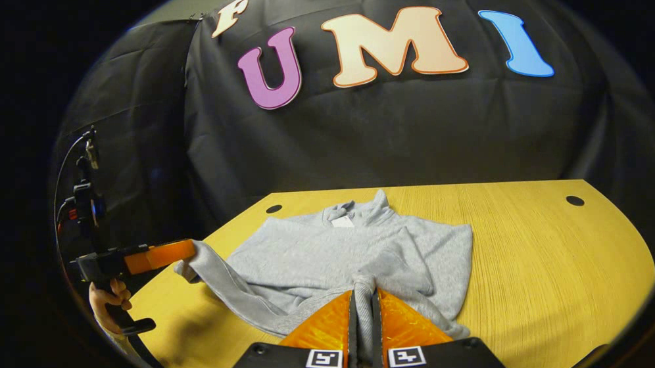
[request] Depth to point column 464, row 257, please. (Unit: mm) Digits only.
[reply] 236
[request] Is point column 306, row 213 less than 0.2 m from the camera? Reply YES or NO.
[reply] NO
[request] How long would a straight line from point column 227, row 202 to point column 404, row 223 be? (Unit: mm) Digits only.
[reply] 820
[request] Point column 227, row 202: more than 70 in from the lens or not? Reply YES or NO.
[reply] NO
